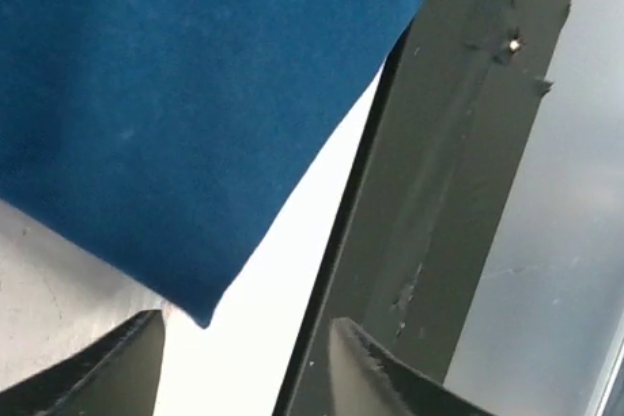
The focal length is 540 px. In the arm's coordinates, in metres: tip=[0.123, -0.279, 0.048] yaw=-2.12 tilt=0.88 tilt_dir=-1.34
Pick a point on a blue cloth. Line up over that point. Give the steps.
Blue cloth: at (143, 90)
Going straight down, the gripper lands at: (180, 294)
Error right in the picture ≈ -0.009 m
Error up in the picture ≈ 0.063 m
Picture right, in the arm's axes = (cos(yaw), sin(yaw)) = (cos(-2.12), sin(-2.12)) = (-0.522, -0.853)
Picture up, in the arm's axes = (-sin(yaw), cos(yaw)) = (0.853, -0.522)
Move = error right * picture right + error up * picture up = -0.009 * (-0.522, -0.853) + 0.063 * (0.853, -0.522) = (0.058, -0.025) m
Goal = tip + move = (0.123, -0.279) + (0.058, -0.025) = (0.181, -0.304) m
Length of the move = sqrt(0.058^2 + (-0.025)^2) = 0.063 m
Lined up to begin with (within 0.02 m)? 0.063 >= 0.02, so no
